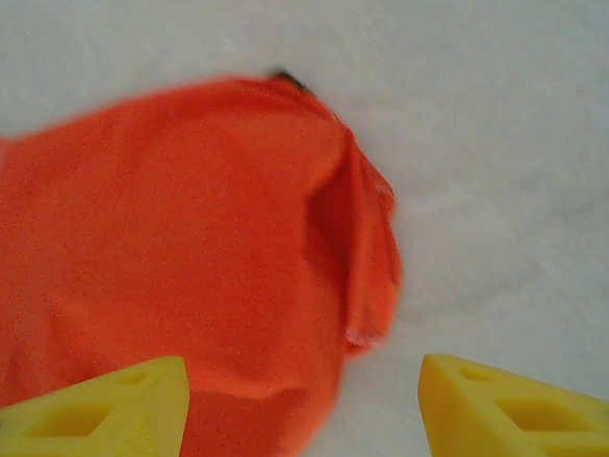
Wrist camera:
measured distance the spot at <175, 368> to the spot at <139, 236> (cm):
21.8
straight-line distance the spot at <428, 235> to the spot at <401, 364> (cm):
8.6
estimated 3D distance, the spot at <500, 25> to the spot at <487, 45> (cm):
1.7
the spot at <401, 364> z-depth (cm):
26.8
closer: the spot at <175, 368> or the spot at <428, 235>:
spot at <175, 368>
